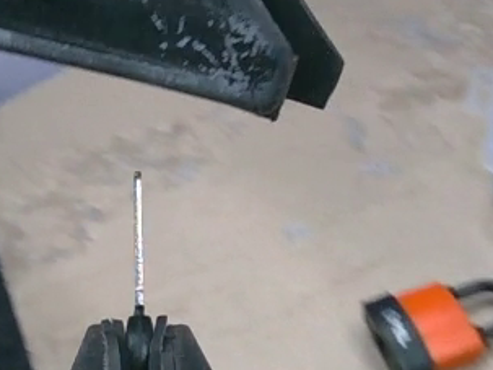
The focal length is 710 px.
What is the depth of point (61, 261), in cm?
49.2
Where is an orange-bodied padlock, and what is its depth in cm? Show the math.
Pixel: (431, 338)
Edges: (432, 283), (469, 364)
Size in the image = sqrt((469 - 432)^2 + (364 - 283)^2) = 89 px
Real size ≈ 4.1 cm
Distance = focal length * real size / size in the image = 710 * 4.1 / 89 = 32.7 cm
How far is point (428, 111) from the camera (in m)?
0.47
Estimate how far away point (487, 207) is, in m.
0.40
